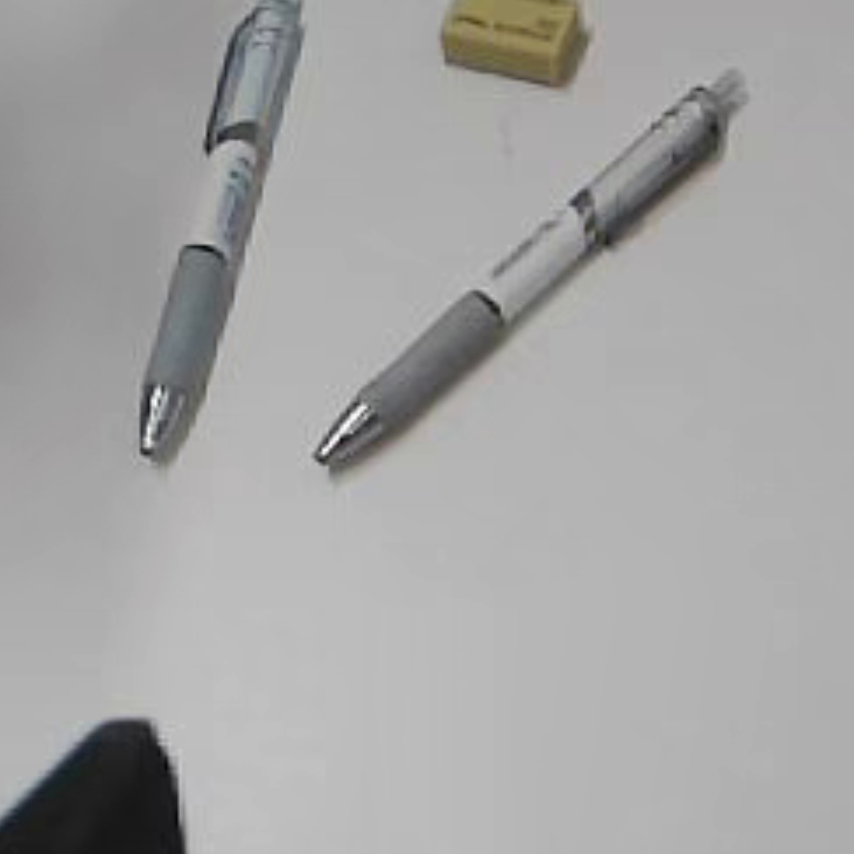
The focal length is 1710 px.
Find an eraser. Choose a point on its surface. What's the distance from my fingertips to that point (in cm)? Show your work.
Where the fingertips would meet: at (539, 846), depth ≈ 12.1 cm
Eraser: at (505, 29), depth ≈ 43.4 cm
Forward = object depth - fingertip depth = 43.4 - 12.1 = 31.3 cm
Right of the fingertips ≈ -1.2 cm
Down from the fingertips ≈ -14.1 cm
Total distance = sqrt(forward^2 + right^2 + down^2) = sqrt(31.3^2 + (-1.2)^2 + (-14.1)^2) = 34.4 cm
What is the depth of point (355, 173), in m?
0.425
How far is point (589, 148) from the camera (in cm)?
42.5
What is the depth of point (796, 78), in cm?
43.4
